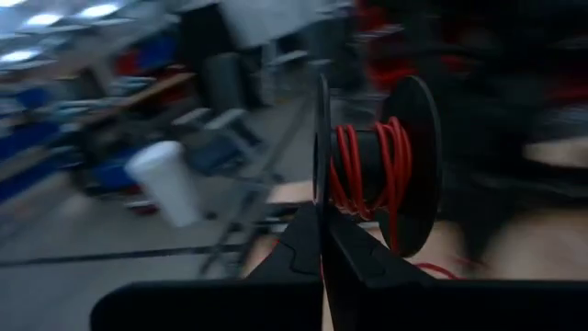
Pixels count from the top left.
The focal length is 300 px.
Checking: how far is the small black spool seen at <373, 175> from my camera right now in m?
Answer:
0.11
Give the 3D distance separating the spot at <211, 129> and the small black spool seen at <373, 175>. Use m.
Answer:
1.72
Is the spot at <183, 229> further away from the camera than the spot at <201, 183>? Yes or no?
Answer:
no
